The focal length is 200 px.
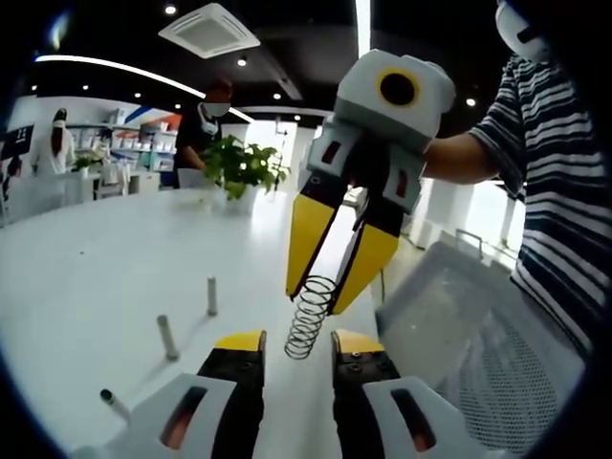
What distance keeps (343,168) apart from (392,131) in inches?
2.13

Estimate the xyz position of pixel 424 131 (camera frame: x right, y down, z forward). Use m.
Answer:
(0.084, -0.073, 0.108)

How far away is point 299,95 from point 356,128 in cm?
469.7

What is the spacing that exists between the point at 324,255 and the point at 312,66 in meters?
3.613

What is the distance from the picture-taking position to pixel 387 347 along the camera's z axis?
0.870ft

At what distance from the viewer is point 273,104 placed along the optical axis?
4143 millimetres

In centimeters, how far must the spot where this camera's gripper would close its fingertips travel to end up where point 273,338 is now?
14.1

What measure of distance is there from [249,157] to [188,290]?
0.629 meters

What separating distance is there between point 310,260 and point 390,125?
0.110 m

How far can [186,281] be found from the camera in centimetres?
29.7

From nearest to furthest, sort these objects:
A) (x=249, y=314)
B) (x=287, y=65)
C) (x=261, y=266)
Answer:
(x=249, y=314) → (x=261, y=266) → (x=287, y=65)

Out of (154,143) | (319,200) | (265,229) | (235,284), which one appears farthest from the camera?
(154,143)

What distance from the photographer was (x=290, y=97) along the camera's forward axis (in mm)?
3895

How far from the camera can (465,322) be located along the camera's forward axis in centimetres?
17.4

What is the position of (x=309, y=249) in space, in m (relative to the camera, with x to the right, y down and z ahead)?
(0.003, 0.005, 0.090)

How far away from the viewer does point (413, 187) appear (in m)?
0.114

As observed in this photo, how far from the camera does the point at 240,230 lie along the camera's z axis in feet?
2.010

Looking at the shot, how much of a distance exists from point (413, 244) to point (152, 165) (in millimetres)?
6082

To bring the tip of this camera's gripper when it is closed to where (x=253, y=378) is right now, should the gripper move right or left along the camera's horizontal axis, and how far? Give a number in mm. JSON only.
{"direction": "left", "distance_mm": 22}

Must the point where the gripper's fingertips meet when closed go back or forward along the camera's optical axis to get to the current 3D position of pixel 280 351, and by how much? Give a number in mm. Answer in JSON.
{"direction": "forward", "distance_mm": 97}

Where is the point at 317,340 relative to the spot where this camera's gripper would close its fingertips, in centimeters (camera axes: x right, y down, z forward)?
(1.6, 7.8, 12.5)

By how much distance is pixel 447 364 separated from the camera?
155 mm

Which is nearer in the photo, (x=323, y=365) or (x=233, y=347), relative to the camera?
(x=233, y=347)

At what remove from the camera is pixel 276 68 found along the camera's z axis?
8.809 feet

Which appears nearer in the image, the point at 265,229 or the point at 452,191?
the point at 265,229

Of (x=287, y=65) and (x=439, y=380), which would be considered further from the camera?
(x=287, y=65)

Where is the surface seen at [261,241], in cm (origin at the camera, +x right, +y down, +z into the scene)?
(-11.6, 1.2, 55.7)
